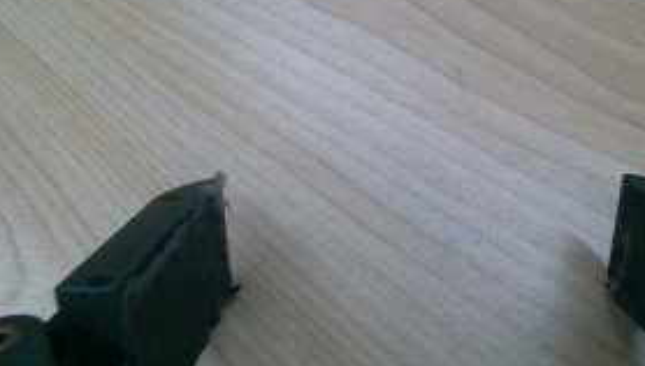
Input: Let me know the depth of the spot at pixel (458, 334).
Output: About 5.1 inches.
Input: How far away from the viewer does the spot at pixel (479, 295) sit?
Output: About 5.2 inches.
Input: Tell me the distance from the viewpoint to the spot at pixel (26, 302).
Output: About 5.7 inches.
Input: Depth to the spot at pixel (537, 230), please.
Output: About 5.4 inches.
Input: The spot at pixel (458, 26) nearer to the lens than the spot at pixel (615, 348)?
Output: No.
